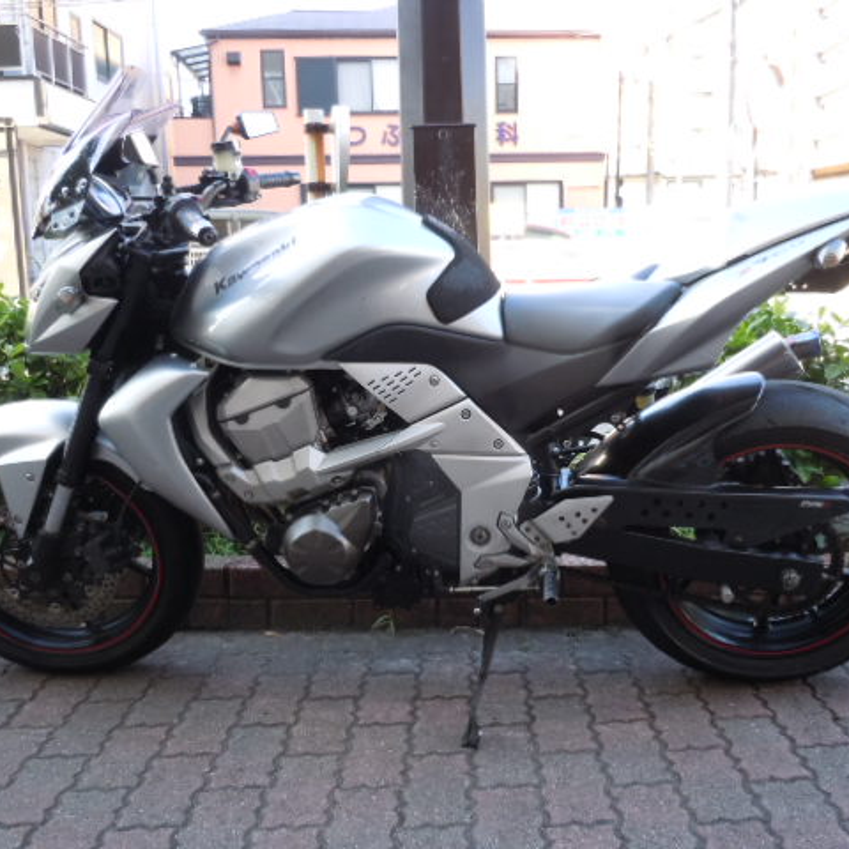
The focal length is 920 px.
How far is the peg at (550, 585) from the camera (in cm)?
159.6
